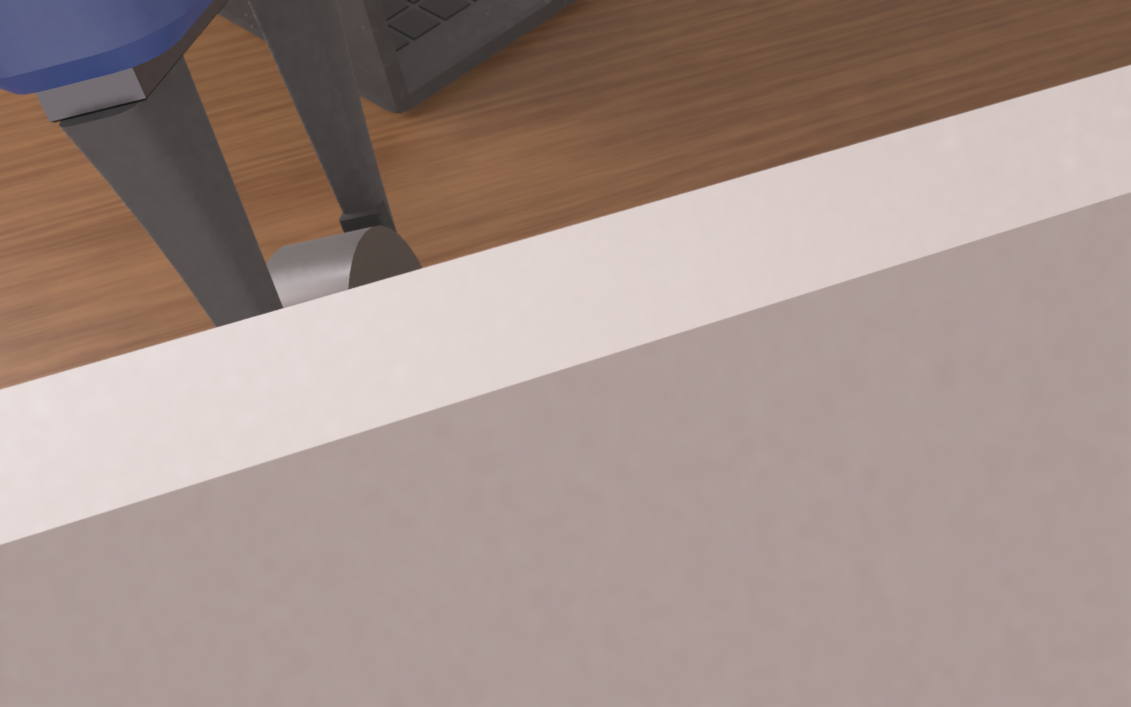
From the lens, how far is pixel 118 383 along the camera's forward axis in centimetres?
17.8

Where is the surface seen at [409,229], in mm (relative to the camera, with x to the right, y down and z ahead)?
(-61, -48, 683)

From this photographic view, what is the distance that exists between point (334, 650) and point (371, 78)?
1.793 ft

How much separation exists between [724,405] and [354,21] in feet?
1.726

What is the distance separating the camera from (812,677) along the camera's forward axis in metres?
0.246

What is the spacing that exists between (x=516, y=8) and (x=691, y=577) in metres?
0.580

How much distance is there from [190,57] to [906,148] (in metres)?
0.601

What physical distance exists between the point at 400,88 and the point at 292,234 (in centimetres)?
8.3

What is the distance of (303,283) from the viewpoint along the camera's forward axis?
32.7 cm

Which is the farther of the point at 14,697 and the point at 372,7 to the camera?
the point at 372,7

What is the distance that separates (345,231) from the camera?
362 millimetres

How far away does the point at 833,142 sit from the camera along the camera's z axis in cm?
72.1

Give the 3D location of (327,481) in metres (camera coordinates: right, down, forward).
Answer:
(-0.024, 0.013, 0.177)

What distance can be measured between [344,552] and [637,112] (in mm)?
565

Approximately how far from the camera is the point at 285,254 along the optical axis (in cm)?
33.7

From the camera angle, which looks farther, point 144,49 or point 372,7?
point 372,7

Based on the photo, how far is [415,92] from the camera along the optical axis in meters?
0.729

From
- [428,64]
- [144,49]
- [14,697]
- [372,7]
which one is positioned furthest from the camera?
[428,64]

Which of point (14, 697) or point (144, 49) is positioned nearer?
point (14, 697)

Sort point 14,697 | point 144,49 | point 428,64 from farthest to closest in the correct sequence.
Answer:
point 428,64 > point 144,49 > point 14,697

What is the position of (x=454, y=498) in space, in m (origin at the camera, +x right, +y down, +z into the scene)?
(-0.012, 0.015, 0.187)

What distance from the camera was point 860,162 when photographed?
0.203 metres

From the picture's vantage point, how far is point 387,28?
0.695m
